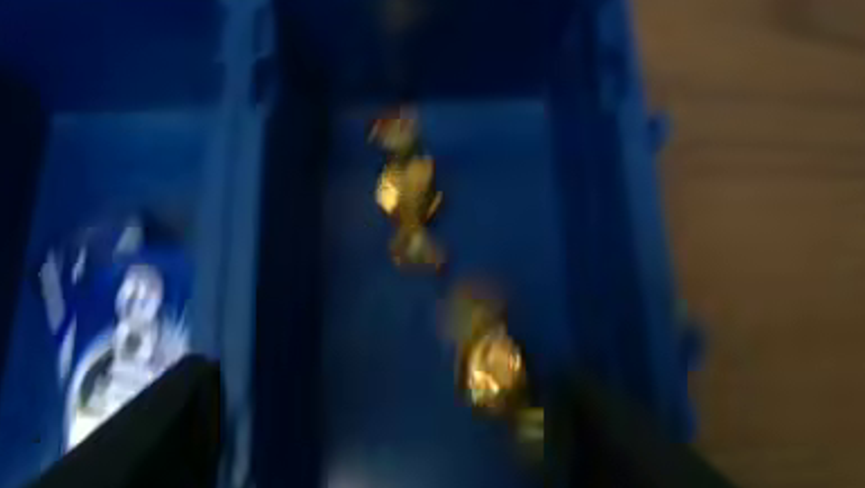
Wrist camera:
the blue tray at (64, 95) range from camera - 26.1 centimetres
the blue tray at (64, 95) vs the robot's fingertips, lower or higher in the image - higher
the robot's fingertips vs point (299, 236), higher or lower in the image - lower
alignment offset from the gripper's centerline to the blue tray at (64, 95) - left by 12.1 centimetres; down by 3.7 centimetres
